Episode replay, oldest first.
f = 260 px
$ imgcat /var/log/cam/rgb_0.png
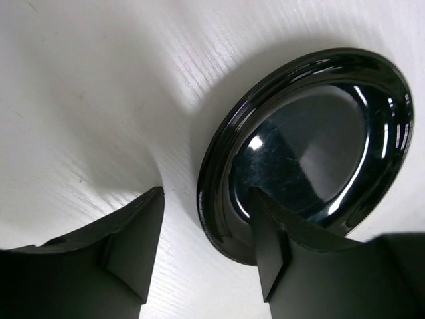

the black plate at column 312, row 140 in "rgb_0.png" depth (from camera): 15.6 cm.
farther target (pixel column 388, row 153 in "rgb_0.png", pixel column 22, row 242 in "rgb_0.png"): Pixel column 388, row 153 in "rgb_0.png".
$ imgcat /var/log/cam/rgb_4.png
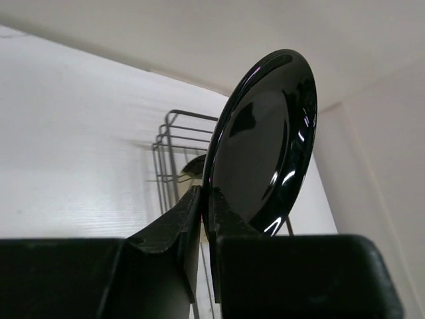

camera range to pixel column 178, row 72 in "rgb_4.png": 60.5 cm.
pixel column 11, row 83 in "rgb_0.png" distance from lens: 10.2 cm.
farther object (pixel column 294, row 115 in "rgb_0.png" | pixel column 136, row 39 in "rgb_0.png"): Pixel column 294, row 115 in "rgb_0.png".
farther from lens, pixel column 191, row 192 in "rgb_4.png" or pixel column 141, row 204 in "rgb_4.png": Pixel column 141, row 204 in "rgb_4.png".
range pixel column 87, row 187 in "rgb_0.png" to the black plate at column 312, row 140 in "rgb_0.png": 12.8 cm.
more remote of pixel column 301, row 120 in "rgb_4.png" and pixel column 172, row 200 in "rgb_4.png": Pixel column 172, row 200 in "rgb_4.png".
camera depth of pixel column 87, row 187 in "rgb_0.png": 13.2 cm.
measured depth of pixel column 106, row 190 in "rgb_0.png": 13.6 cm.
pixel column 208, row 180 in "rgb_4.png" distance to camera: 13.4 cm.
